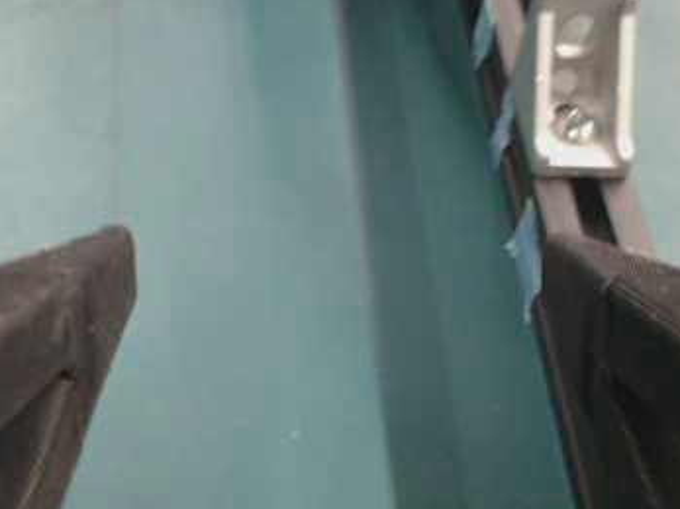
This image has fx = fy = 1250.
I'd like the distance from the camera to the spot at (x=439, y=102). Answer in a sentence. The spot at (x=439, y=102) sits about 30.2 cm away.
Q: distance between the spot at (x=171, y=122) and the spot at (x=163, y=132)? Answer in a sentence. That's roughly 0.4 cm.
what is distance between the spot at (x=439, y=102) and the spot at (x=481, y=335)
Tell me briefly. Straight line: 7.1 cm.
I'm trying to tell which is farther from the camera, the spot at (x=665, y=390) or the spot at (x=147, y=372). Answer in a sentence. The spot at (x=147, y=372) is deeper.
How much distance lies between the spot at (x=147, y=372) and the spot at (x=665, y=390), point to point? Answer in a sentence. It's about 14.1 cm.
Can you tell if the spot at (x=481, y=335) is closer to the camera than the spot at (x=437, y=92)? True or false? True.
At what distance from the camera does the spot at (x=171, y=122) appear? Tell me briefly. Close to 28.9 cm.
What distance is the spot at (x=163, y=132) from the camera at? Answer in a sentence. The spot at (x=163, y=132) sits about 28.7 cm away.
